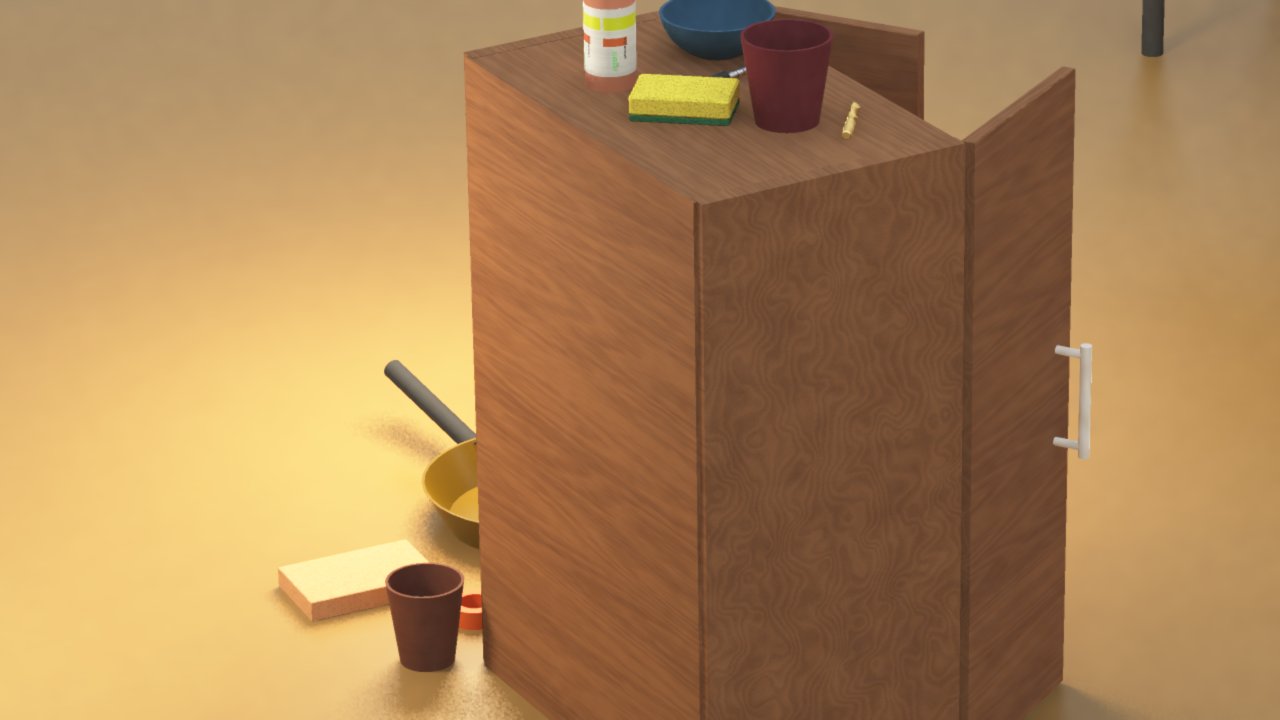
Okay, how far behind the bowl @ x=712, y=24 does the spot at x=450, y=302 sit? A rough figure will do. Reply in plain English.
The spot at x=450, y=302 sits deeper in the scene than the bowl @ x=712, y=24, by 1.0 m.
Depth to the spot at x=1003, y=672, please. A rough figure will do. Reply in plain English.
In camera coordinates, the spot at x=1003, y=672 has a depth of 4.8 m.
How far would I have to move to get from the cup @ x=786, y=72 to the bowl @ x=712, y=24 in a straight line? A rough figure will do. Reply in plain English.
As the crow flies, the cup @ x=786, y=72 to the bowl @ x=712, y=24 is 0.3 m.
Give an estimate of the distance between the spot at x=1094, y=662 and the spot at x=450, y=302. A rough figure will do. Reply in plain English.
The segment joining the spot at x=1094, y=662 and the spot at x=450, y=302 has a length of 1.1 m.
